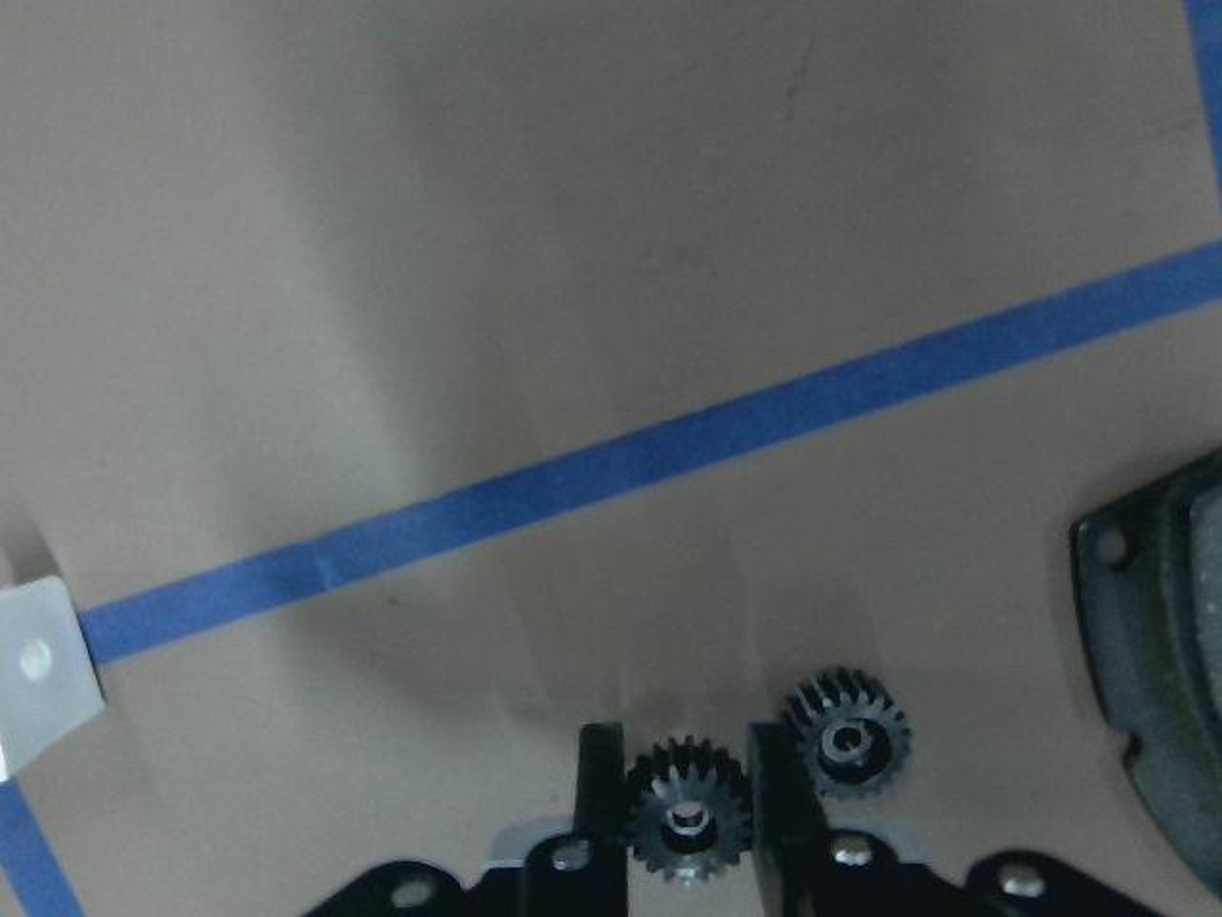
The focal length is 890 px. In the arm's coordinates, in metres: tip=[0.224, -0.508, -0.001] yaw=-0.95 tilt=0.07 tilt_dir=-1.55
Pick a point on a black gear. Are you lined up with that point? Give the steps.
Black gear: pixel (850, 730)
Going straight down, the gripper lands at: (684, 779)
Error right in the image ≈ 0.030 m
Error up in the image ≈ 0.006 m
Image right, in the arm's axes = (cos(yaw), sin(yaw)) = (cos(-0.95), sin(-0.95)) = (0.582, -0.813)
Image up, in the arm's axes = (-sin(yaw), cos(yaw)) = (0.813, 0.582)
Move = error right · image right + error up · image up = 0.030 · (0.582, -0.813) + 0.006 · (0.813, 0.582) = (0.022, -0.021) m
Goal = tip + move = (0.224, -0.508) + (0.022, -0.021) = (0.246, -0.529) m
Length of the move = √(0.022² + (-0.021)²) = 0.030 m
Lined up (within 0.02 m)? 0.030 ≥ 0.02, so no
